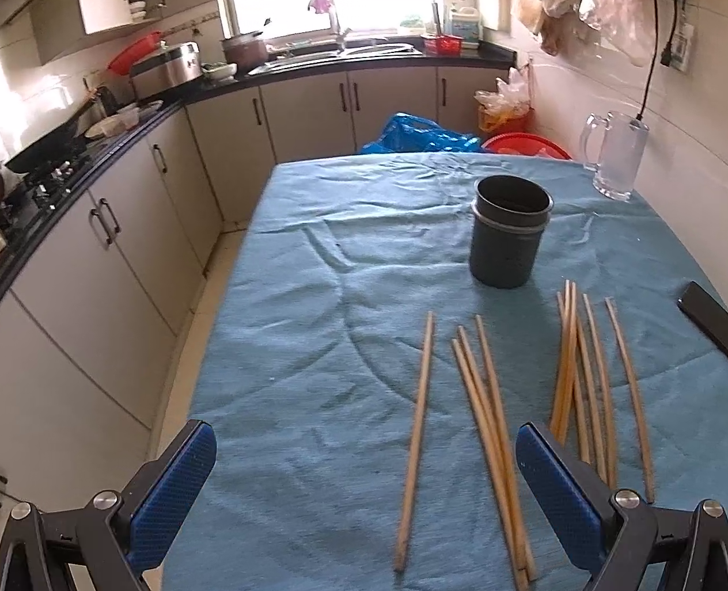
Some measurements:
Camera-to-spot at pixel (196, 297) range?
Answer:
Approximately 143.5 centimeters.
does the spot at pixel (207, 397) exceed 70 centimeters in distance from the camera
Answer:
No.
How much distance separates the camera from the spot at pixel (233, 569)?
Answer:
Approximately 19.0 centimeters.
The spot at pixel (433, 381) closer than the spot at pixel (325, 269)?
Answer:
Yes.
